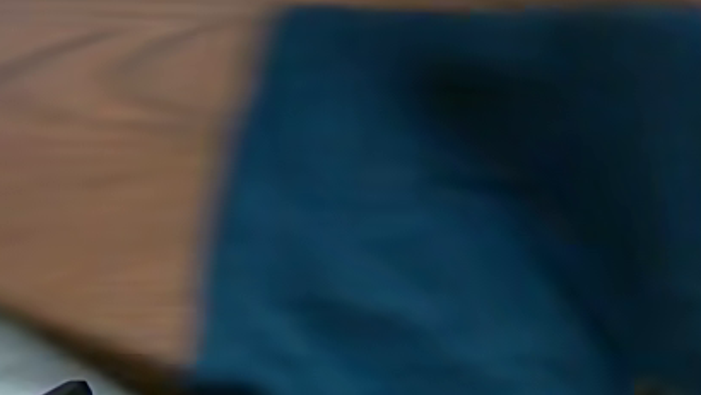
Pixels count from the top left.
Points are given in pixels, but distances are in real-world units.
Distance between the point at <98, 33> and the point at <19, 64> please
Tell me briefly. Close to 5.8 cm.
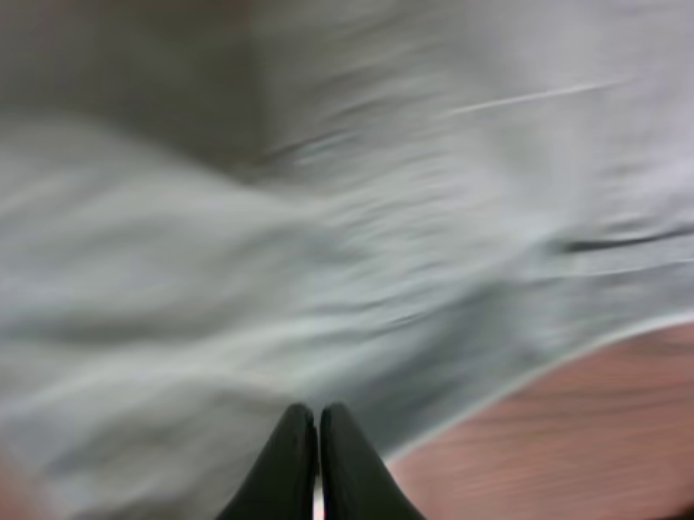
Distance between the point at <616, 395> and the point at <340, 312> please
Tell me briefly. Close to 15.6 cm.
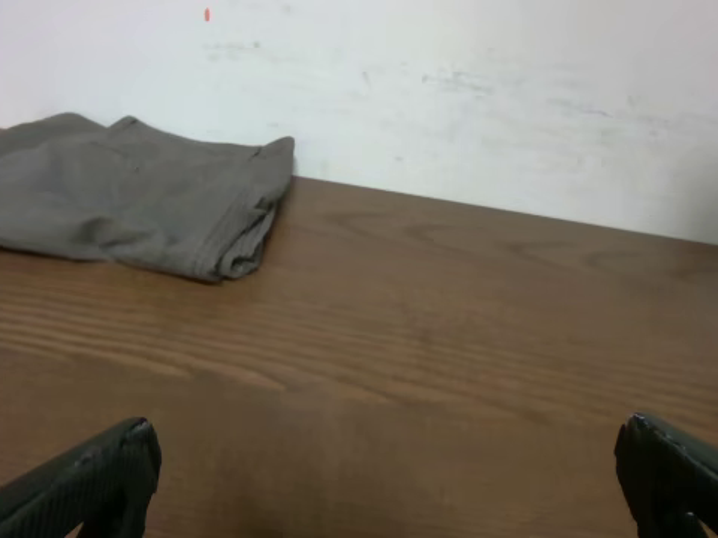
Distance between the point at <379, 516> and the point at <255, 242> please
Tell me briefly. Close to 25.0 cm.
